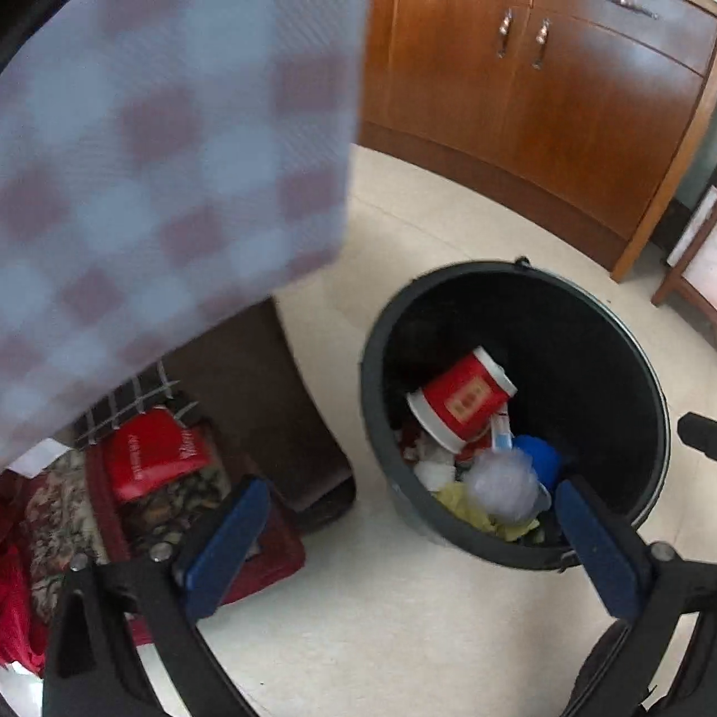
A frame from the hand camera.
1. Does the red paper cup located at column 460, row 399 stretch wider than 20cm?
No.
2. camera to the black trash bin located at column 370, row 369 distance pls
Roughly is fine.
Depth: 21cm.
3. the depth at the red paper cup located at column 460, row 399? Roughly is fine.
It's 28cm away.
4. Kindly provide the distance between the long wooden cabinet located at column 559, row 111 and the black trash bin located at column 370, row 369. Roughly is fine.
Straight line: 73cm.
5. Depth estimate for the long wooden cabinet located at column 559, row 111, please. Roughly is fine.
The long wooden cabinet located at column 559, row 111 sits about 51cm away.
